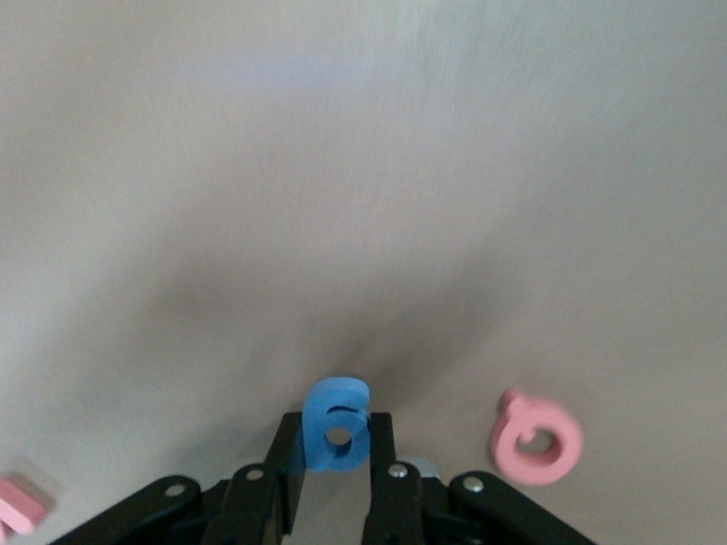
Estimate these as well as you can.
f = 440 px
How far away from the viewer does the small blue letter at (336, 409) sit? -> Approx. 14.9 centimeters.
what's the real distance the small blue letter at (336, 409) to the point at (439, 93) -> Approx. 11.3 centimeters.
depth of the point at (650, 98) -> Approx. 14.9 centimeters.
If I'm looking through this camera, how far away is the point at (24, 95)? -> Approx. 15.4 centimeters.
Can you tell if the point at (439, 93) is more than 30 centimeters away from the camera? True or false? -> False.
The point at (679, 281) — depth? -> Approx. 16.2 centimeters.
